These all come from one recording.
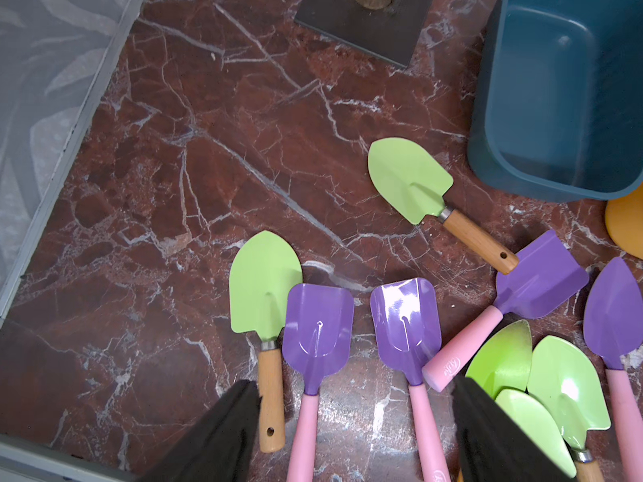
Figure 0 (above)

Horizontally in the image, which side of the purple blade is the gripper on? left
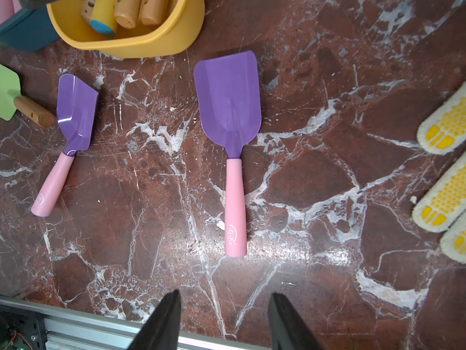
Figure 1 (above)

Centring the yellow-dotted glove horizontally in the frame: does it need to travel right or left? left
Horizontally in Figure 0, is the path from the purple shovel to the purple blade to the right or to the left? left
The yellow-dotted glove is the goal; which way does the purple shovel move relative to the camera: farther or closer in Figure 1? closer
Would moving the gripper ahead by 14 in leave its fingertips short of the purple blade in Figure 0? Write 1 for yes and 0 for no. 0
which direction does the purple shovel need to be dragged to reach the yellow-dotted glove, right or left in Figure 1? right
